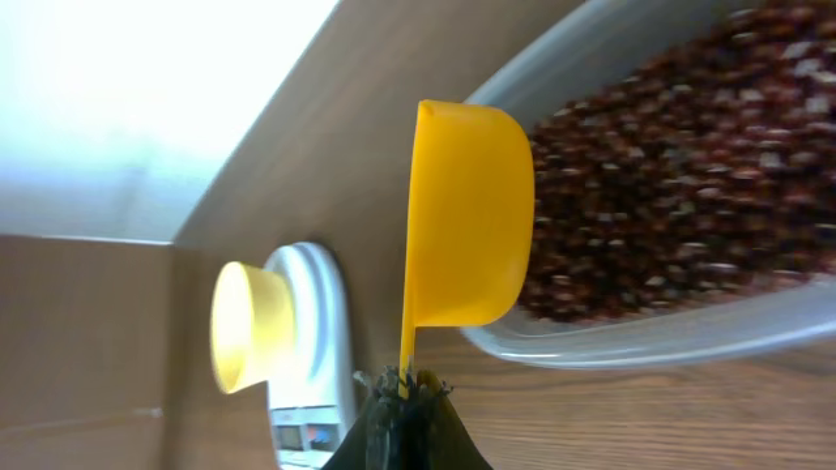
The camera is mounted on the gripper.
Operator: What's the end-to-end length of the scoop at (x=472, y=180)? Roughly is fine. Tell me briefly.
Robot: Roughly 58 mm at its longest.
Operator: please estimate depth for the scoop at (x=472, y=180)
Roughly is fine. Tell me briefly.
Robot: Roughly 103 mm from the viewpoint.
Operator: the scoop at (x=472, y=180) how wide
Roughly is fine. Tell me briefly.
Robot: roughly 30 mm
